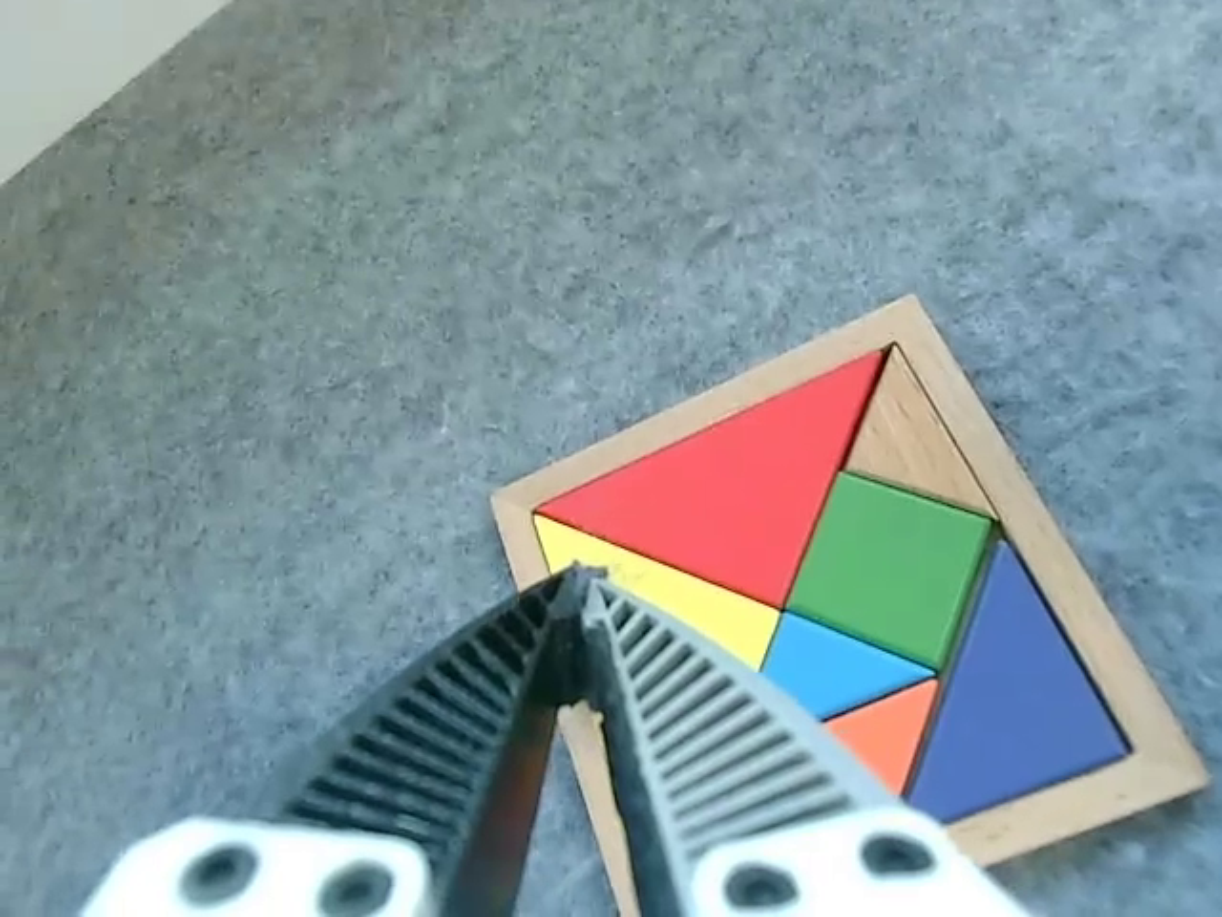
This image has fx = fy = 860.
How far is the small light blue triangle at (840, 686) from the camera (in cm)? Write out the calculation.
Actual size ≈ 1.8 cm
Endpoints: (828, 717), (858, 643)
Size in the image = sqrt((858 - 828)^2 + (717 - 643)^2) = 80 px
Depth = focal length * actual size / size in the image = 860 * 1.8 / 80 = 19.4 cm
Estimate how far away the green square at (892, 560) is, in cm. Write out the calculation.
Actual size ≈ 3.6 cm
Endpoints: (862, 639), (918, 495)
Size in the image = sqrt((918 - 862)^2 + (639 - 495)^2) = 155 px
Depth = focal length * actual size / size in the image = 860 * 3.6 / 155 = 20.0 cm
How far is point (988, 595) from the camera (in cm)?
19.0
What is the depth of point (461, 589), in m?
0.235
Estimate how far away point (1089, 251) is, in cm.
21.7
